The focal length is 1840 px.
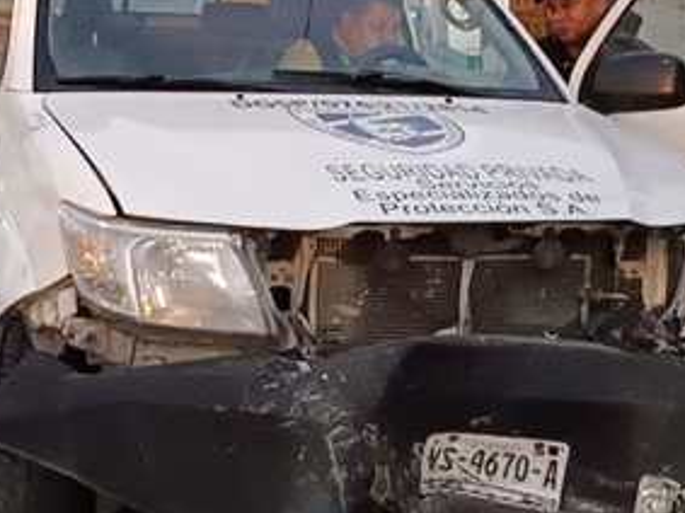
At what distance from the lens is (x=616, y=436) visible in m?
3.78

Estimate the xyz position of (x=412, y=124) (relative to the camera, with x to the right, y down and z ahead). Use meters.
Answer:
(0.17, -0.32, 4.48)

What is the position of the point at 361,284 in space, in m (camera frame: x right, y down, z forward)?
(0.04, 0.06, 4.03)

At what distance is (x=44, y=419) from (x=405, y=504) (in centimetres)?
75

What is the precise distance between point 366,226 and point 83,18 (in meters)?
1.53

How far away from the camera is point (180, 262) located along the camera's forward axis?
379 cm

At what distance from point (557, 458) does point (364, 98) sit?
1337mm

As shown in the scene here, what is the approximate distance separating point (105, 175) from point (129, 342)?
0.38 m

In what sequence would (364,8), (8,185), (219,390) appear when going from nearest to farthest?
(219,390) → (8,185) → (364,8)

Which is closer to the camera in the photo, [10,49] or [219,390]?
[219,390]

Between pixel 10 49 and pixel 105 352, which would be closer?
pixel 105 352

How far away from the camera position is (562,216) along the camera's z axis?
3966 millimetres

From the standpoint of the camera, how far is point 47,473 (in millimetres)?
4037

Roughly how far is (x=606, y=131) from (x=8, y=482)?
181 centimetres

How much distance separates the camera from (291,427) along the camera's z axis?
142 inches

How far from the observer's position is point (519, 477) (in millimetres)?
3778

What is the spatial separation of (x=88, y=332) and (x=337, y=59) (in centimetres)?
150

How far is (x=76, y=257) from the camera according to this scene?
3840 millimetres

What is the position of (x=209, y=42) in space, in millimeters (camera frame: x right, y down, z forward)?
(-365, -587, 5036)

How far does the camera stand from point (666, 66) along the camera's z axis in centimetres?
520

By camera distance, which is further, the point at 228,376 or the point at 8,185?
the point at 8,185

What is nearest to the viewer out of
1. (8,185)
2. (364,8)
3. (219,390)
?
(219,390)

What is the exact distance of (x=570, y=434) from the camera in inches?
148
